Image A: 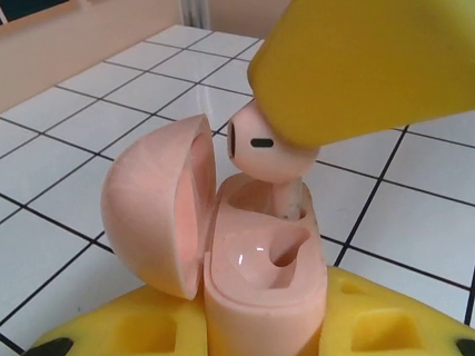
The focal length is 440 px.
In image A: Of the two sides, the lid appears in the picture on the left.
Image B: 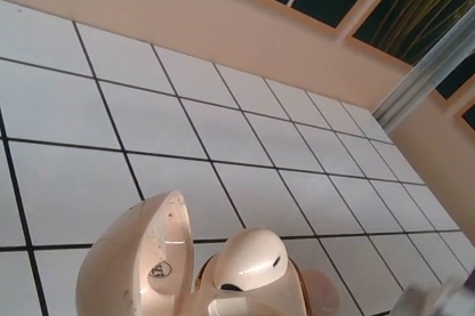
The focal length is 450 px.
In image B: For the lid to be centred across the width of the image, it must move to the right.
